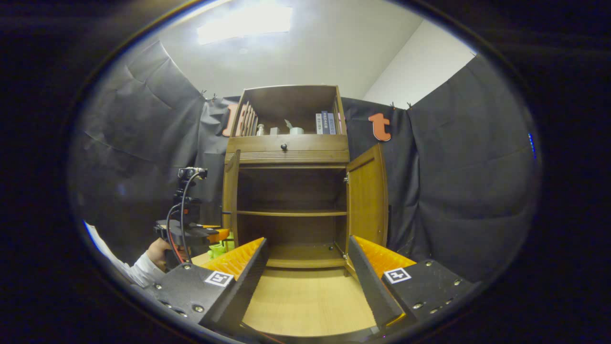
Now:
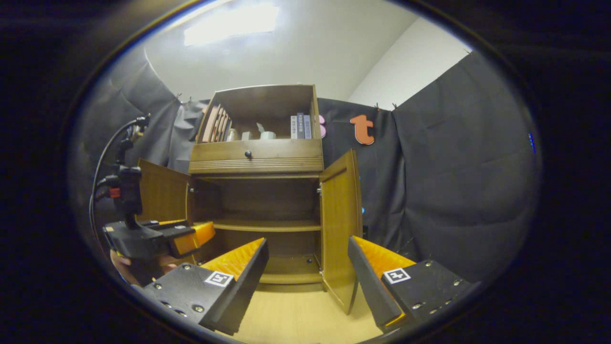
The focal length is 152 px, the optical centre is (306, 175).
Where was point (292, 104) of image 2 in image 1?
[316, 102]
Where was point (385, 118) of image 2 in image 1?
[401, 117]
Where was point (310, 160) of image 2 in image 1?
[338, 152]
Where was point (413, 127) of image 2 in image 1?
[426, 125]
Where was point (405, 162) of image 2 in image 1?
[419, 158]
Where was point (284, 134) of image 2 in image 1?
[310, 129]
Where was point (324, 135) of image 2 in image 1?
[346, 132]
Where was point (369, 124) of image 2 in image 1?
[386, 122]
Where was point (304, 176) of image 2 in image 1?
[333, 167]
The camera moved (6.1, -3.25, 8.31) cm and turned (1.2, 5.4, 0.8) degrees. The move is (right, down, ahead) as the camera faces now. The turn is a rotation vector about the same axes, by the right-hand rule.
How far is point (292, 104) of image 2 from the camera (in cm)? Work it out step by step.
Match in image 1: (316, 102)
Lens distortion: too large to triangulate
Depth ≈ 86.5 cm
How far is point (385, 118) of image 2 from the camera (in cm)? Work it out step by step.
Match in image 1: (401, 117)
Lens distortion: too large to triangulate
Depth ≈ 115.7 cm
